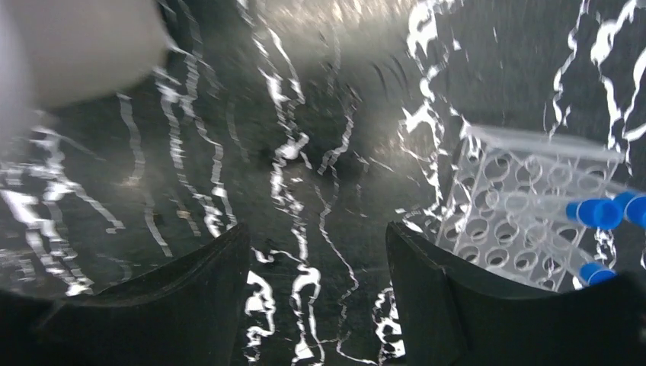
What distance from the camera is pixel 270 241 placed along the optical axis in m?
0.240

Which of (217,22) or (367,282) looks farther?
(367,282)

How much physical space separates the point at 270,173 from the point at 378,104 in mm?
83

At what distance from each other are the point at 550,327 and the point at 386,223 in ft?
0.614

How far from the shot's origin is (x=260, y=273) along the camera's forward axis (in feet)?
0.821

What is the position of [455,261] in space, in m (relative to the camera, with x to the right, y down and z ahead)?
(0.037, 0.021, 0.093)

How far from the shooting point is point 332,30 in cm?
18.9

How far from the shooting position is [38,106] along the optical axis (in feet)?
0.673

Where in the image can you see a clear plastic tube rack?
(518, 221)

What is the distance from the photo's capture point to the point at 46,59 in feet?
0.637

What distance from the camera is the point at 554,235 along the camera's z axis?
8.84 inches

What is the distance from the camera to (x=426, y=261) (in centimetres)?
9.4

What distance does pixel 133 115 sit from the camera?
0.207 metres

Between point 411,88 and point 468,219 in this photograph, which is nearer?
point 411,88

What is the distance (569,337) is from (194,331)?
0.077 metres

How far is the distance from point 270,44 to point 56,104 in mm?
141

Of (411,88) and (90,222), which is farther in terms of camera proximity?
(90,222)

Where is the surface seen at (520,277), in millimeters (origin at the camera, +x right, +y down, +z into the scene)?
(147, 68, 245)
